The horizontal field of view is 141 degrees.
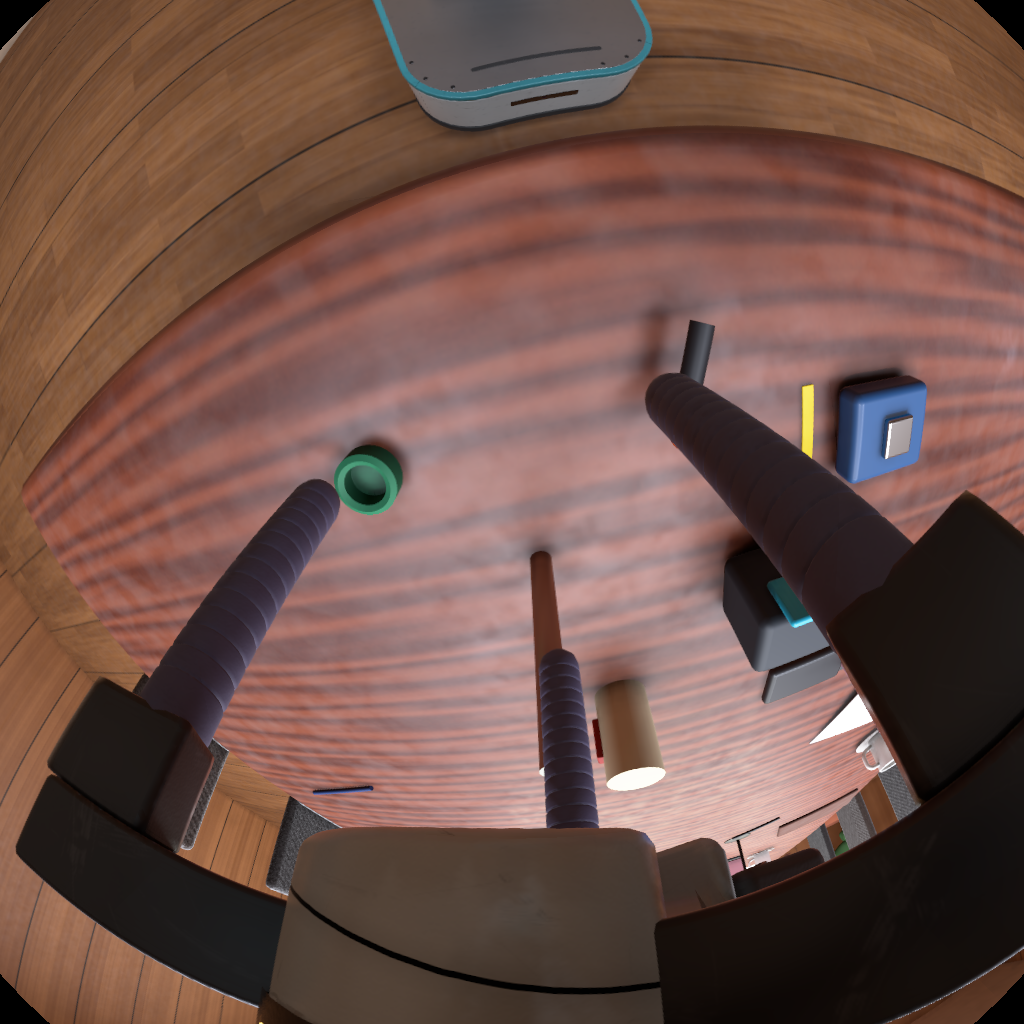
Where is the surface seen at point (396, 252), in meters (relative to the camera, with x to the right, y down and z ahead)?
(-0.072, -0.161, 0.217)

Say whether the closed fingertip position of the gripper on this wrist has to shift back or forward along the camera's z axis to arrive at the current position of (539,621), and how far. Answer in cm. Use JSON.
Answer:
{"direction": "forward", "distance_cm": 12.5}

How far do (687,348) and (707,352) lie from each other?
0.040 ft

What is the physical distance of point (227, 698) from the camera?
64 millimetres

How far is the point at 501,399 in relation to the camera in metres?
0.268

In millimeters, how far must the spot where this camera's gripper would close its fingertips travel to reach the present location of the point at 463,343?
160

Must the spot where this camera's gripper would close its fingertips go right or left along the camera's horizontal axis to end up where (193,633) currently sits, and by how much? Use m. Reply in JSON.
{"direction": "left", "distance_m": 0.064}

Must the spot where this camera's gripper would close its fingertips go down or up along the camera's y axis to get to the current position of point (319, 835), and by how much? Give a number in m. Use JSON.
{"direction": "down", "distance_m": 0.034}

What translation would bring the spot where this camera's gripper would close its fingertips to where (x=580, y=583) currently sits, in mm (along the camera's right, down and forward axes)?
(58, 55, 208)

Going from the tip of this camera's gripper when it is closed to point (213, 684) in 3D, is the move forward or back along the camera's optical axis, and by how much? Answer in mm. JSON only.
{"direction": "back", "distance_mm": 81}

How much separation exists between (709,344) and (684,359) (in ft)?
0.059

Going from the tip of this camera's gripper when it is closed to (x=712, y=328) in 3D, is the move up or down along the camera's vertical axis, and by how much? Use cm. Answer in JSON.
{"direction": "up", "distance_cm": 11.2}

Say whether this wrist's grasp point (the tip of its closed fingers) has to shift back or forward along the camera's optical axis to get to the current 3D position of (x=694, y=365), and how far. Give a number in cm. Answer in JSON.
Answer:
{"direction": "forward", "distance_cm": 7.5}

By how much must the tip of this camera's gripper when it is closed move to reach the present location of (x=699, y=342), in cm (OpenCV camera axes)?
(10.7, -10.4, 6.8)

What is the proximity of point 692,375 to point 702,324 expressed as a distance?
0.031 metres

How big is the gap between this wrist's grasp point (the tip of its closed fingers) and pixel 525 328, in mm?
160

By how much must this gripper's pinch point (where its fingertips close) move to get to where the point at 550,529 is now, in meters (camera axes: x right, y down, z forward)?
(0.029, 0.007, 0.180)

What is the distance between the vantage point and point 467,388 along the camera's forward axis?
0.265 metres

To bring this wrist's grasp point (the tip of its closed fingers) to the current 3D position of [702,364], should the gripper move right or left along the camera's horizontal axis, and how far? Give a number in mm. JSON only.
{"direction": "right", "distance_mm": 111}

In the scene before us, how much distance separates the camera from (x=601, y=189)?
0.643 feet
